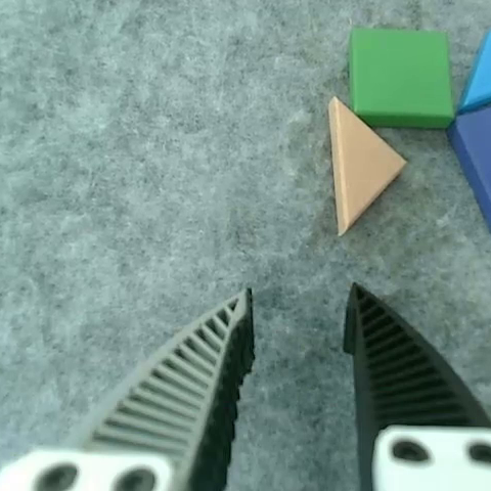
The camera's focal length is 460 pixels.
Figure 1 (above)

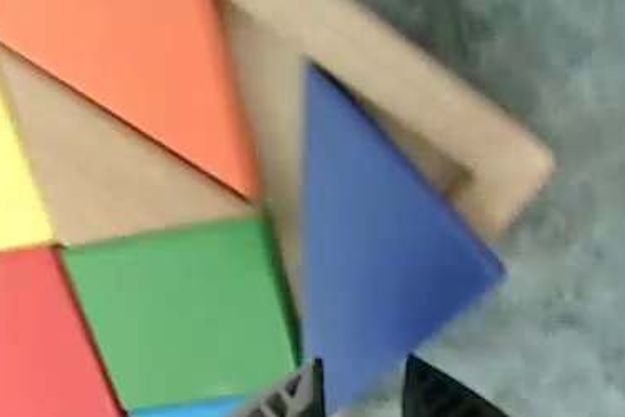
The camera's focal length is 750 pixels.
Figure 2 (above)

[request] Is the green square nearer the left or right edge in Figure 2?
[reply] left
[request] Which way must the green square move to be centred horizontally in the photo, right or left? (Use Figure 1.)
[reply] left
